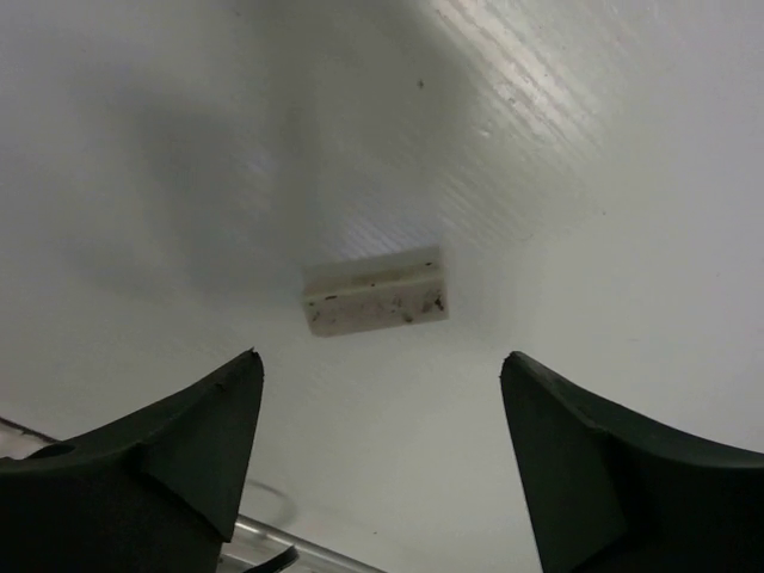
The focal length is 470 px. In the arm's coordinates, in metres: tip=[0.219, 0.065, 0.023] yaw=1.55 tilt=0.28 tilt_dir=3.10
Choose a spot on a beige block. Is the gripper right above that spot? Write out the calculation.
Beige block: pixel (373, 290)
Where the gripper would land: (381, 303)
Error right in the image ≈ -0.003 m
Error up in the image ≈ 0.006 m
Image right, in the arm's axes = (cos(yaw), sin(yaw)) = (cos(1.55), sin(1.55)) = (0.021, 1.000)
Image up, in the arm's axes = (-sin(yaw), cos(yaw)) = (-1.000, 0.021)
Move = error right × image right + error up × image up = -0.003 × (0.021, 1.000) + 0.006 × (-1.000, 0.021) = (-0.006, -0.003) m
New position = tip + move = (0.219, 0.065) + (-0.006, -0.003) = (0.213, 0.062) m
Length of the move = √((-0.006)² + (-0.003)²) = 0.007 m
Lined up (within 0.02 m)? 0.007 < 0.02, so yes
